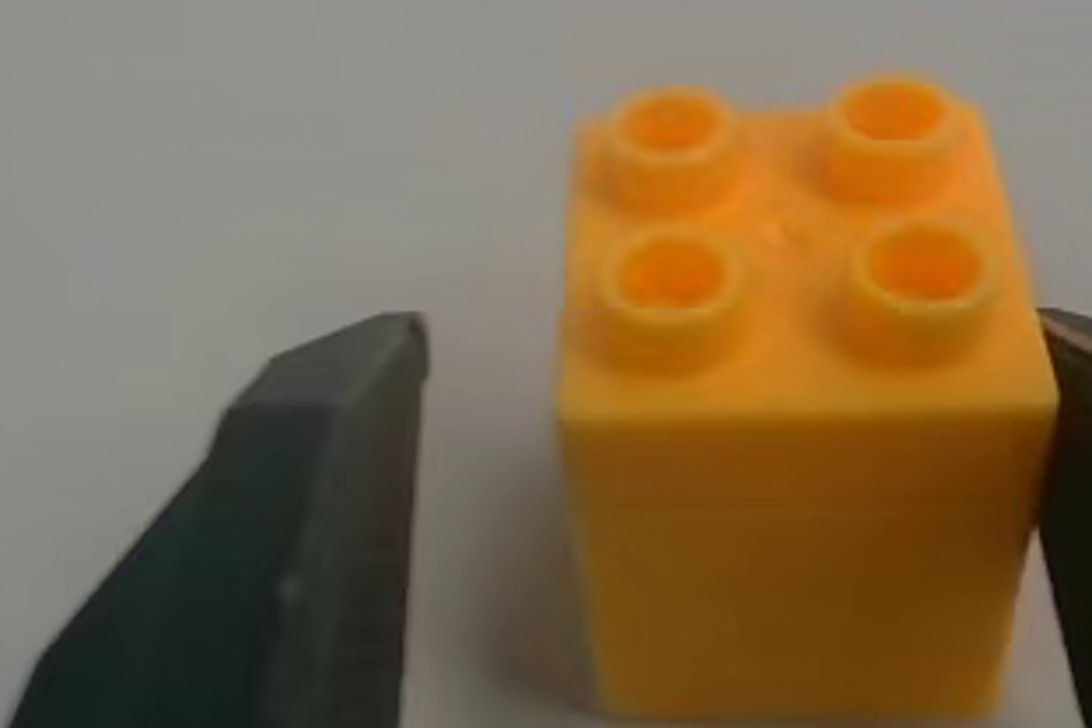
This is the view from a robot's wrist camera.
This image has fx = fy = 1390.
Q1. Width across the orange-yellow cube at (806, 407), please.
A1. around 0.030m

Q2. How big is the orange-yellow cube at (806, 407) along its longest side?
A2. around 0.045m

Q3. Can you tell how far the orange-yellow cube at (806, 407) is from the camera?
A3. around 0.083m

